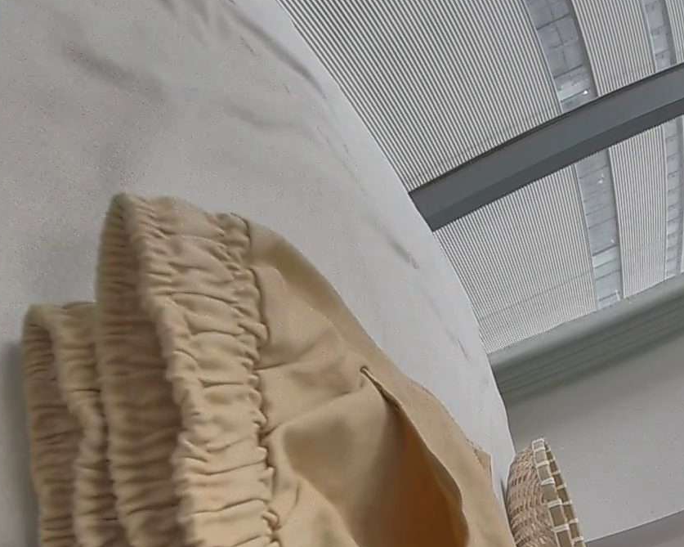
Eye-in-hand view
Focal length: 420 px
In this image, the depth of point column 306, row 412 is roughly 8.9 centimeters.
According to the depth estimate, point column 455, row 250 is 152.1 centimeters from the camera.
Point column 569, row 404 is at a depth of 182.9 centimeters.
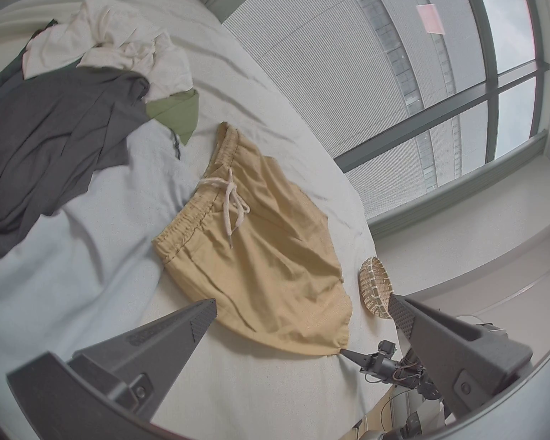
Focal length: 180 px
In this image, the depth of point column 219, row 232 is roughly 25.8 centimeters.
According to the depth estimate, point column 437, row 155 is 121.2 centimeters from the camera.
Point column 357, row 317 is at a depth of 53.0 centimeters.
